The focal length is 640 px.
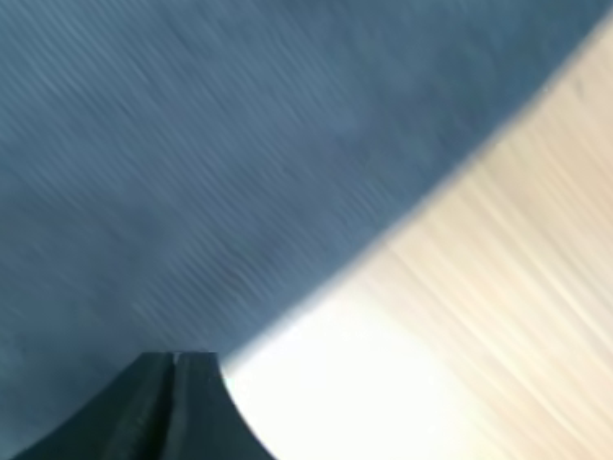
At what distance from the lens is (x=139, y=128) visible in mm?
152

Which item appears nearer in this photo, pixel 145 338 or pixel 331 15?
pixel 145 338

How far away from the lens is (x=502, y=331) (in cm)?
19.9

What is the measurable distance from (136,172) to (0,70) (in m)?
0.038

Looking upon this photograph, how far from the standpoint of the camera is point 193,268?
6.17 inches

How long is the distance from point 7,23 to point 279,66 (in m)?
0.068

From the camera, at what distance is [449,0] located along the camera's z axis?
190 mm

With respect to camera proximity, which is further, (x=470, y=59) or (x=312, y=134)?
(x=470, y=59)

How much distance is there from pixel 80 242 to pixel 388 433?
10.0 cm

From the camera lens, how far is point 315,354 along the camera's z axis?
0.172m

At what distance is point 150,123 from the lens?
0.153 meters

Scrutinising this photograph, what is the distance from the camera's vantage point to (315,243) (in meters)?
0.172

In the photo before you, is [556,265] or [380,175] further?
[556,265]

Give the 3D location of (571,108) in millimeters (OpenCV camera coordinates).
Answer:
(85, -39, 212)

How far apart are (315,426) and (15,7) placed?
5.09 inches

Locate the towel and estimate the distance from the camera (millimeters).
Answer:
[39,77], 142 millimeters

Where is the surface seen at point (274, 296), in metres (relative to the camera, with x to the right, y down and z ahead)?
(-0.009, 0.017, 0.167)

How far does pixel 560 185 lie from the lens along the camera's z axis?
0.209 m
